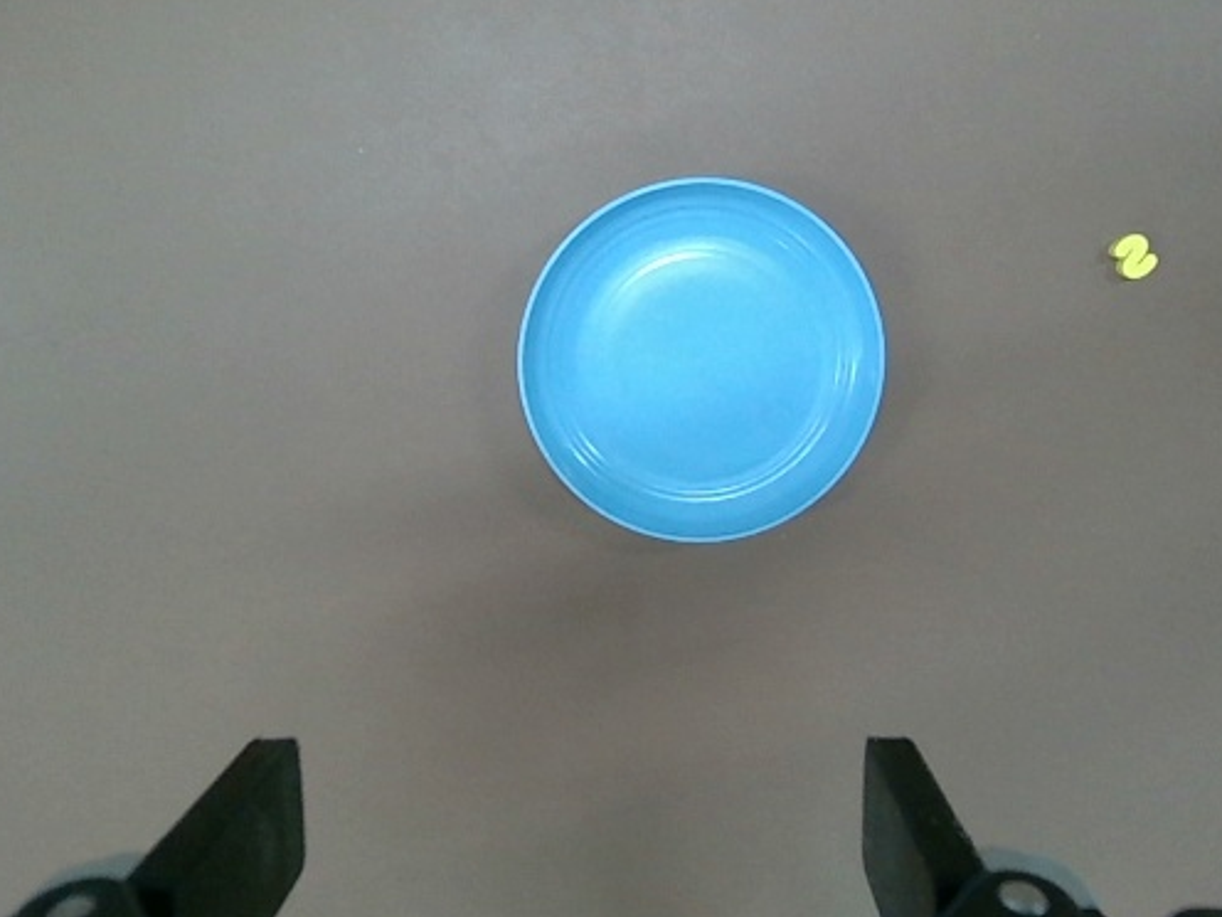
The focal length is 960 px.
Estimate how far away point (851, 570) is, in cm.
56.2
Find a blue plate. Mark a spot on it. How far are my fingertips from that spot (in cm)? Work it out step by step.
Where the fingertips would meet: pixel (586, 759), depth ~ 16.4 cm
Blue plate: pixel (700, 343), depth ~ 53.0 cm
Ahead = object depth - fingertip depth = 53.0 - 16.4 = 36.6 cm
Right of the fingertips ~ 4.1 cm
Down from the fingertips ~ -9.2 cm
Total distance = sqrt(ahead**2 + right**2 + down**2) = sqrt(36.6**2 + 4.1**2 + (-9.2)**2) = 38.0 cm
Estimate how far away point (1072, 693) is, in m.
0.58
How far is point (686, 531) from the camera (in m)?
0.53
